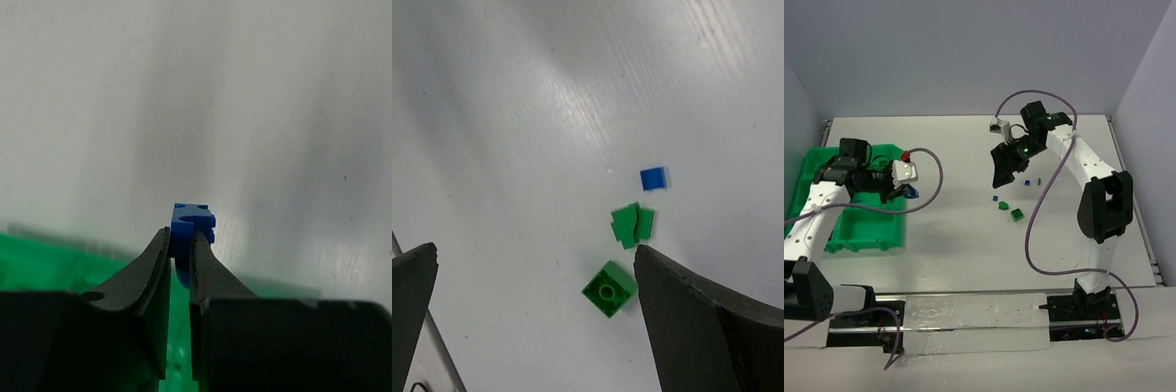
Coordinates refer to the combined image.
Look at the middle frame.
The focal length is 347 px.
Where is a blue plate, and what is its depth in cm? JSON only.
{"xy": [654, 179], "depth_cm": 25.9}
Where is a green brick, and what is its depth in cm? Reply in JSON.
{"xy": [610, 288], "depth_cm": 28.1}
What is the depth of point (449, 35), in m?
0.33
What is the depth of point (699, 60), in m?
0.23
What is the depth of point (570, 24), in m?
0.27
